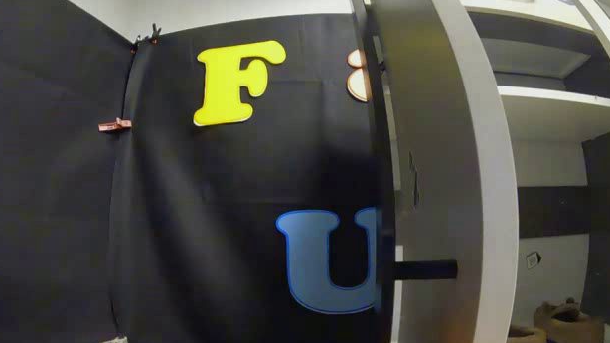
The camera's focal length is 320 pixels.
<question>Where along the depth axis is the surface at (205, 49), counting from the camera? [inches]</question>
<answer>~38.0 inches</answer>
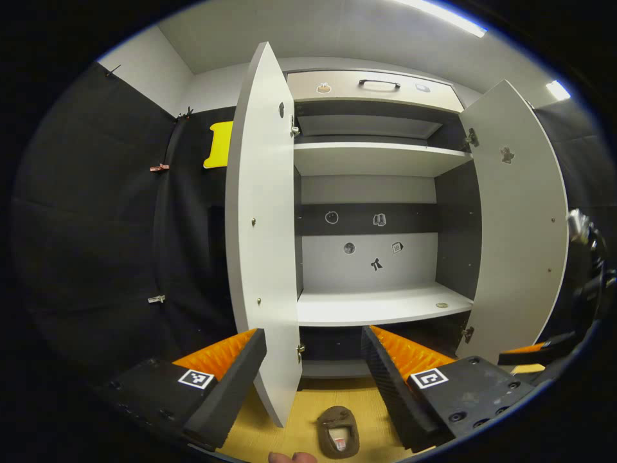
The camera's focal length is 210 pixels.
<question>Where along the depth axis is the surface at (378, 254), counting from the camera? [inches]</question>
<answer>~26.8 inches</answer>
